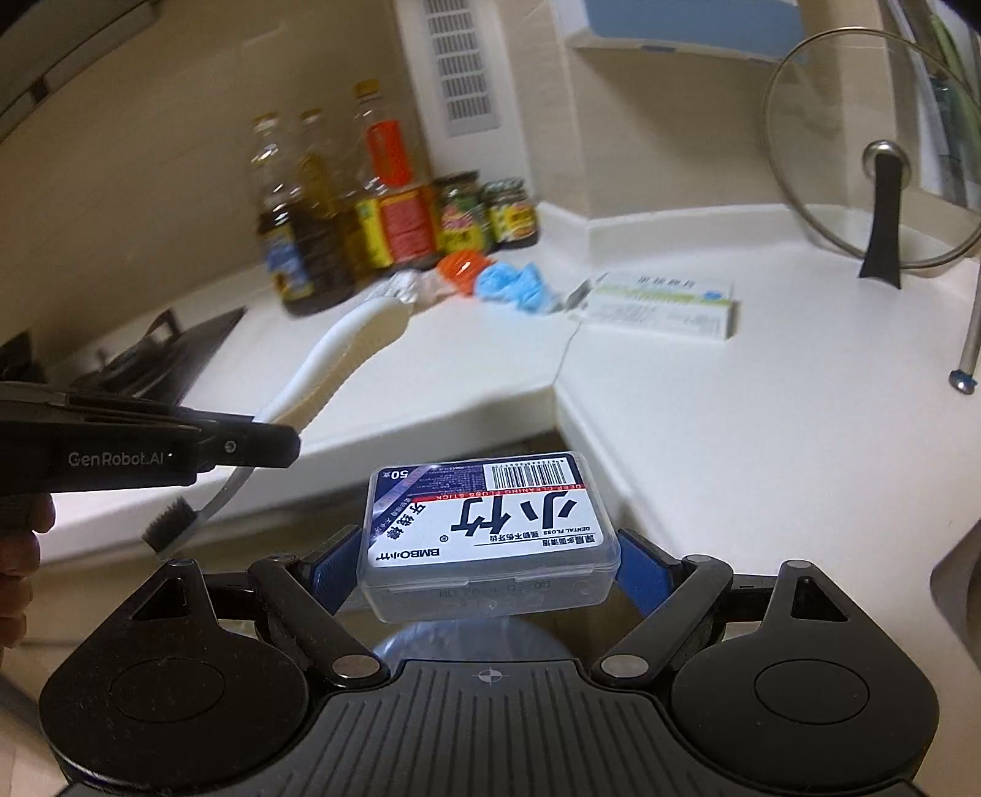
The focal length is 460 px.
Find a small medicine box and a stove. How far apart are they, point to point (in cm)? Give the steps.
Small medicine box: pixel (506, 535), depth ~ 12.8 cm
Stove: pixel (165, 363), depth ~ 52.4 cm
Difference across the image ~ 46.9 cm
Depth difference = 52.4 - 12.8 = 39.6 cm
Total distance = sqrt(difference across the image**2 + depth difference**2) = sqrt(46.9**2 + 39.6**2) = 61.4 cm
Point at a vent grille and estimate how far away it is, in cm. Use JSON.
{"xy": [447, 40], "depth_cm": 49.7}
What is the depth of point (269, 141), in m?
0.46
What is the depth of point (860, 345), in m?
0.29
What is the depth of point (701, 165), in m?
0.45
